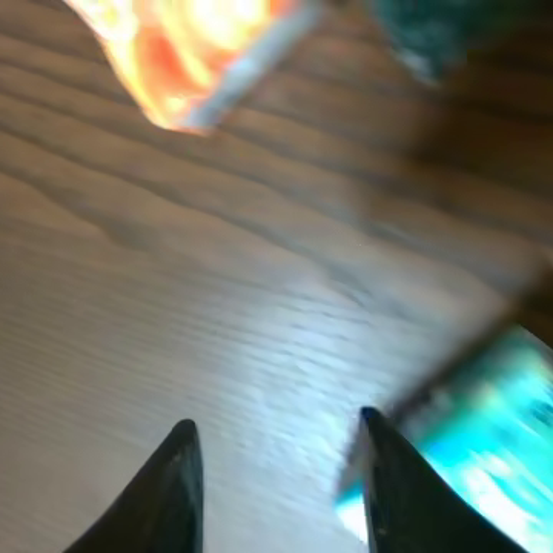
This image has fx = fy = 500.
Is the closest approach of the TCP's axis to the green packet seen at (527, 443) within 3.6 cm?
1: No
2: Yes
1
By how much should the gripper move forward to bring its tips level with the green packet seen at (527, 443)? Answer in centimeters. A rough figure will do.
2 cm
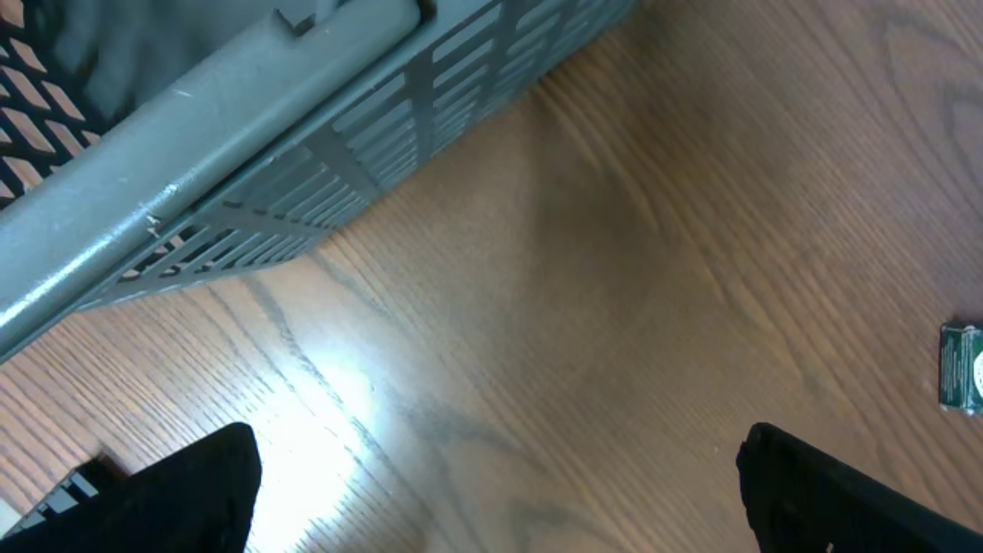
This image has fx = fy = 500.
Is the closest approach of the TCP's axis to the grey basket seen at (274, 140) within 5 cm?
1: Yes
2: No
2
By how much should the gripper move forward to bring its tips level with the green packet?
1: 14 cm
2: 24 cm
2
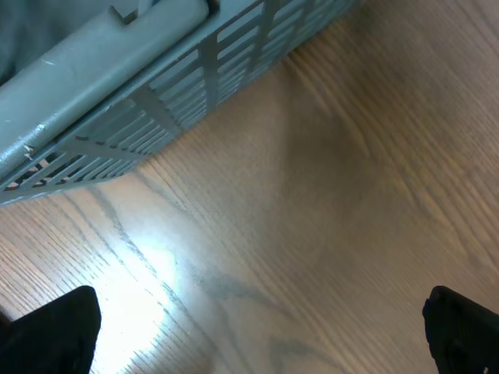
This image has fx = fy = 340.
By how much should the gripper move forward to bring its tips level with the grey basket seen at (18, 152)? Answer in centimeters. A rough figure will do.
3 cm
